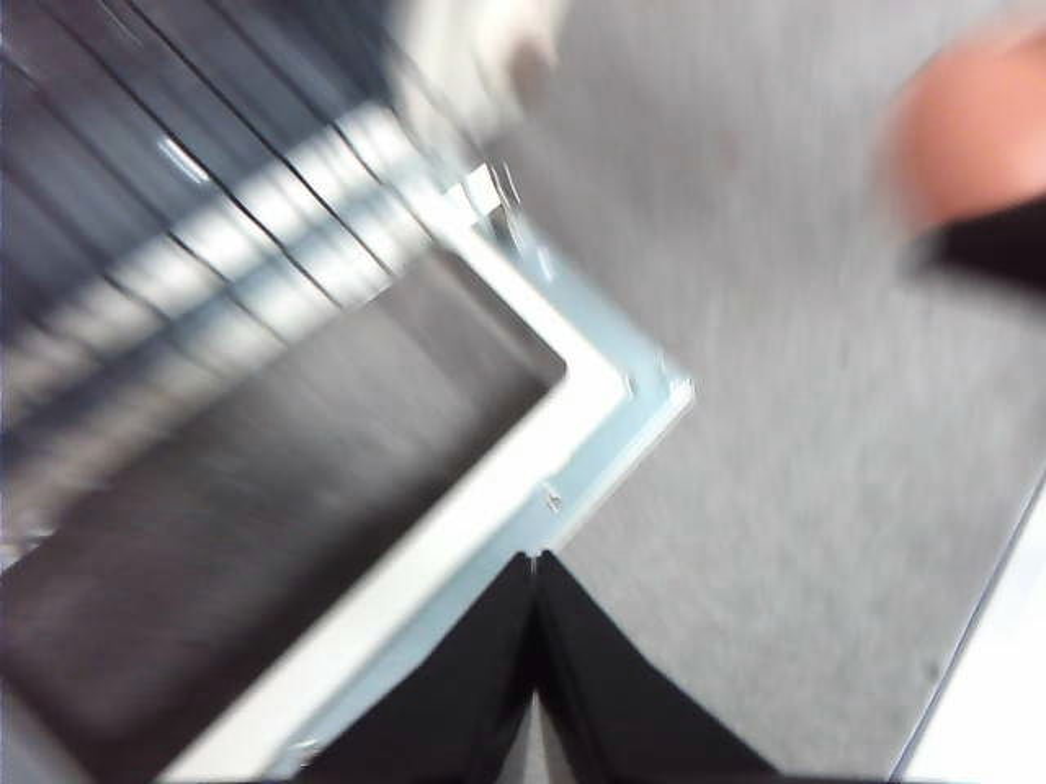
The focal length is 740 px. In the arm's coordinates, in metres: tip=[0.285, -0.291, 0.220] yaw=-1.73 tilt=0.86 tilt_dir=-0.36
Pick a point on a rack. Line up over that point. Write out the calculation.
Rack: pixel (147, 213)
Where the gripper would land: (424, 692)
Gap right in the picture ≈ -0.133 m
Gap up in the picture ≈ 0.183 m
Picture right, in the arm's axes = (cos(yaw), sin(yaw)) = (cos(-1.73), sin(-1.73)) = (-0.159, -0.987)
Picture up, in the arm's axes = (-sin(yaw), cos(yaw)) = (0.987, -0.159)
Move = gap right × picture right + gap up × picture up = -0.133 × (-0.159, -0.987) + 0.183 × (0.987, -0.159) = (0.202, 0.102) m
Goal = tip + move = (0.285, -0.291) + (0.202, 0.102) = (0.487, -0.189) m
Distance to move = √(0.202² + 0.102²) = 0.226 m
Already lined up (within 0.02 m)? 0.226 ≥ 0.02, so no
